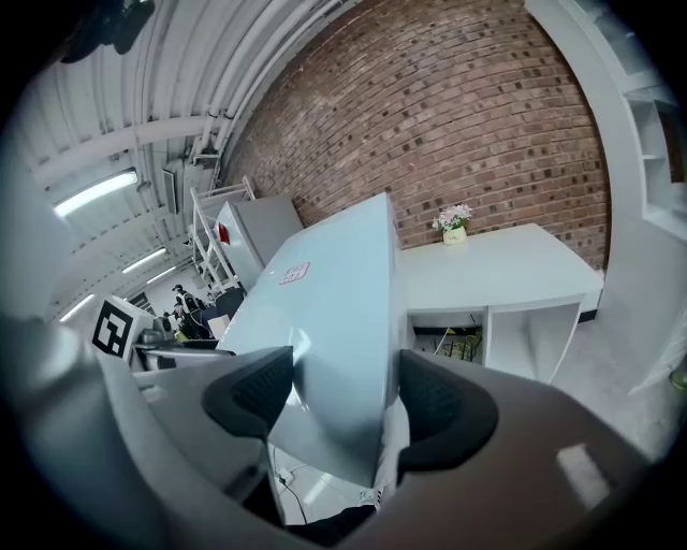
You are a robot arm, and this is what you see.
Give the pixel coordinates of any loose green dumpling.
Not in this picture
